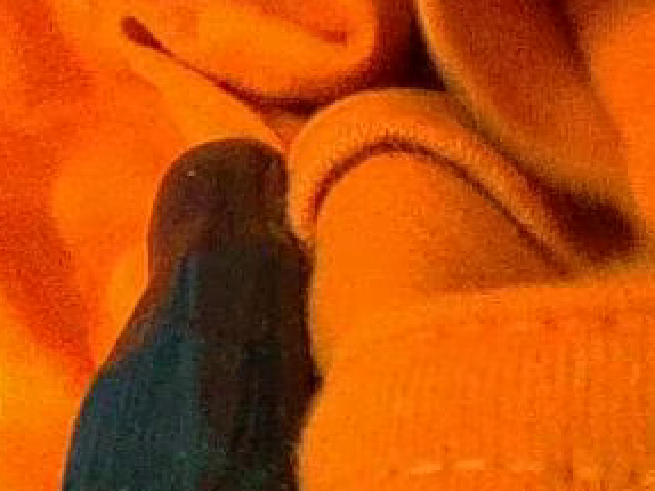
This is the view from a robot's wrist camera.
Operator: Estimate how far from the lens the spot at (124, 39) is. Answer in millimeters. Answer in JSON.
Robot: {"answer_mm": 99}
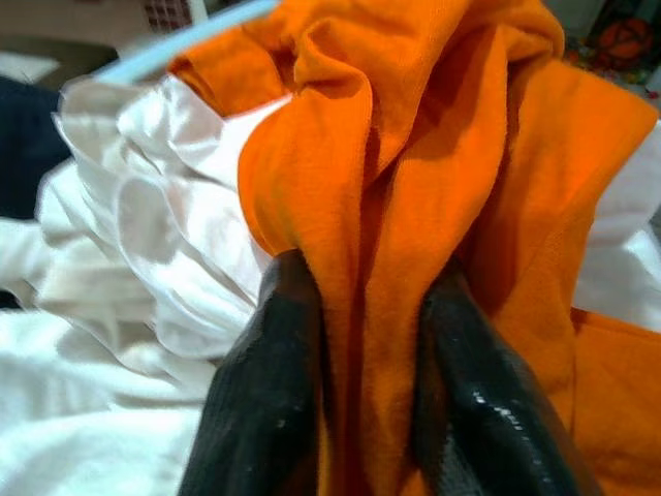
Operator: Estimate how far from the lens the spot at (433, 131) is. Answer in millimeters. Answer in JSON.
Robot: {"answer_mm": 95}
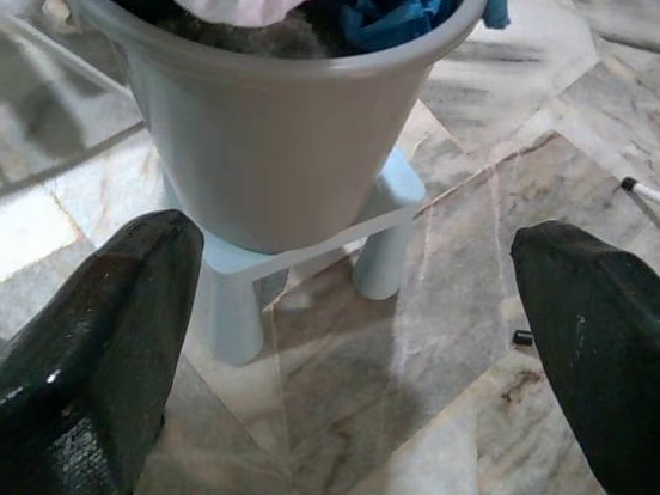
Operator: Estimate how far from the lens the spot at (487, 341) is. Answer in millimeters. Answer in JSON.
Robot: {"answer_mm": 882}
